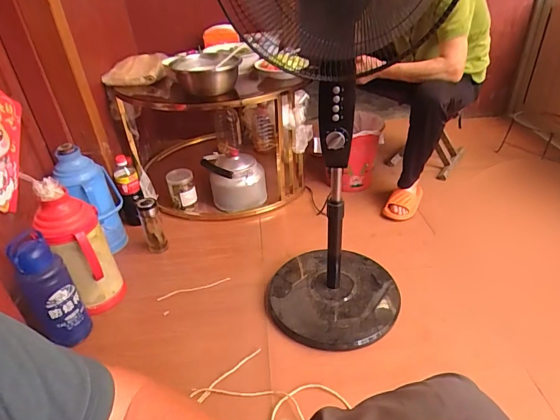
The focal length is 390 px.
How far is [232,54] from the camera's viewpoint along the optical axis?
1.238 m

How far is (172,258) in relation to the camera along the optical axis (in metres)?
1.277

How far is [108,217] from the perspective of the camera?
1.210 m

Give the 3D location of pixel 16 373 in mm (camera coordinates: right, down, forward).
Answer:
(-162, 101, 244)

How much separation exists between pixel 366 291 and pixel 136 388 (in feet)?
2.903

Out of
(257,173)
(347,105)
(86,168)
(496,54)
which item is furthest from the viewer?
(496,54)

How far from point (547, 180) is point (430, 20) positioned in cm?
120.8

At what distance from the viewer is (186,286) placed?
1178mm

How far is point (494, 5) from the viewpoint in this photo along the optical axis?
153.4 cm

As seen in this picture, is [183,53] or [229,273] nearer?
[229,273]

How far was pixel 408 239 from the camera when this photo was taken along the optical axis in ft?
4.242

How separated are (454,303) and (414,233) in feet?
0.995

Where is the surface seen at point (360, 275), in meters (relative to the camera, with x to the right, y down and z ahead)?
(0.237, 0.193, 1.137)

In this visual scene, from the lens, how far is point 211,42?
159.2 centimetres

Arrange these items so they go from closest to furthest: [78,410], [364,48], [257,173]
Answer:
[78,410] < [364,48] < [257,173]

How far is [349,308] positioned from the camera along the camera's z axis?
103.1 cm

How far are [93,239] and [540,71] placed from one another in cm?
194.6

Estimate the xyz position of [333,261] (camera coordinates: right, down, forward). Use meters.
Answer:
(0.148, 0.144, 1.083)

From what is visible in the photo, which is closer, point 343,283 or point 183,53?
point 343,283

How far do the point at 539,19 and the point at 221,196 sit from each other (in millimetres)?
1498

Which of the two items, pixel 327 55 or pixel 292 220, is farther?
pixel 292 220

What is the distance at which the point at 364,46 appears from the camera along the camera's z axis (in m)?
0.597

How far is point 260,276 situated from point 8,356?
956mm
